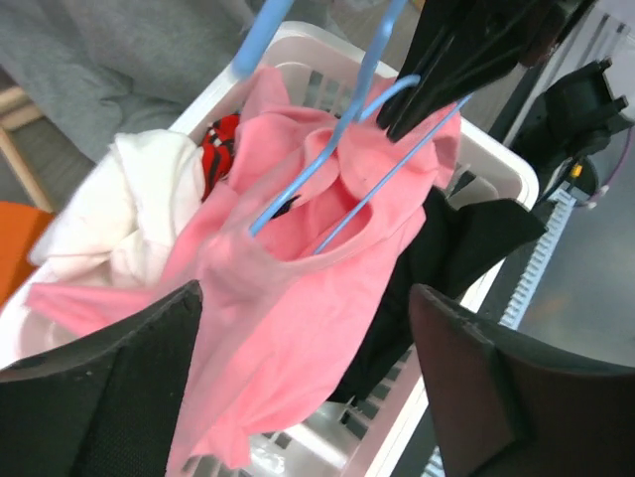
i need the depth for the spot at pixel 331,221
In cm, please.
32.2 centimetres

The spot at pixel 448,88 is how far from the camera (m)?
0.198 metres

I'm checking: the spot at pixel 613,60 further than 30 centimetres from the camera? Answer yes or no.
yes

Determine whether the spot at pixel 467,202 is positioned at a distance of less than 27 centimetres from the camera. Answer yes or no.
no

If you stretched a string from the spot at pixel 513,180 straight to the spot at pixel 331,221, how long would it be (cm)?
20.3 centimetres

